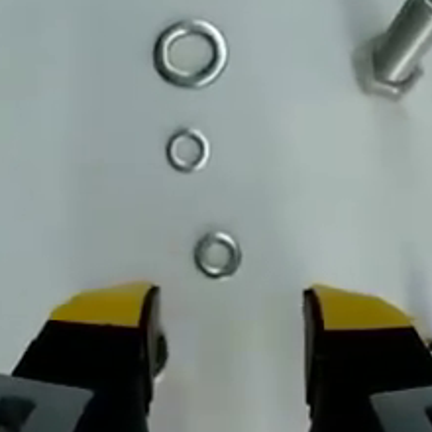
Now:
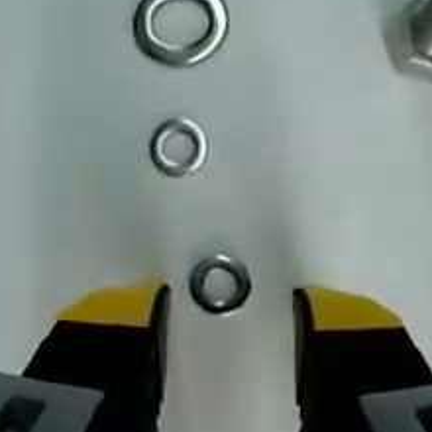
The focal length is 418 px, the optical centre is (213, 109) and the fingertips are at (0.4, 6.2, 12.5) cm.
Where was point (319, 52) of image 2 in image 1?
[300, 77]
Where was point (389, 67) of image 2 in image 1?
[358, 90]
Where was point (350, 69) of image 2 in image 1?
[327, 93]
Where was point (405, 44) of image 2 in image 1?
[370, 72]
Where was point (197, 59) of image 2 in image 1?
[204, 83]
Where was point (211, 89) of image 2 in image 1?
[214, 106]
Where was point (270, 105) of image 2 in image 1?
[260, 118]
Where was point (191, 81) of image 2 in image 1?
[198, 100]
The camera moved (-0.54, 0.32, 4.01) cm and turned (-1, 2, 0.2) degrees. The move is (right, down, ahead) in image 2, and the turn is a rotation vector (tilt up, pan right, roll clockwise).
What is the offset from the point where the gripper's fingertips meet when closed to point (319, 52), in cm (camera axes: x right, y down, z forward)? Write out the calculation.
In image 1: (300, 77)
Lens distortion: small
Corrected for the turn = (300, 77) rotated by (1, -2, -0.2) degrees = (285, 70)
Shift in x = 285 - 319 = -34 px
Pixels from centre = 285 - 213 = 72 px
Depth = (focal length * move right - pixels from centre * move ahead) / shift = (418 * (-0.54) - 72 * 4.01) / (-34) = (-225.72 - 288.72) / (-34) = -514.44 / (-34) = 15.1 cm
Right of the camera = (x - centre x) * depth / focal length = (319 - 213) * 15.1 / 418 = 3.8 cm
Down from the camera = (y - centre y) * depth / focal length = (52 - 109) * 15.1 / 418 = -2.1 cm
From the fingertips = (right, down, depth) - fingertips = (3.8, -2.1, 15.1) - (0.4, 6.2, 12.5) = (3.4, -8.3, 2.6) cm
Would the fingertips close on that exact spot? no
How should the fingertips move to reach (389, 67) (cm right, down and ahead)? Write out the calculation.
In image 1: (358, 90)
Lens distortion: too large to triangulate
Depth by eye ≈ 14.4 cm
Right of the camera ≈ 6.5 cm
Down from the camera ≈ -1.5 cm
From the fingertips = (right, down, depth) - fingertips = (6.5, -1.5, 14.4) - (0.4, 6.2, 12.5) = (6.1, -7.7, 1.9) cm
Would the fingertips close on that exact spot? no
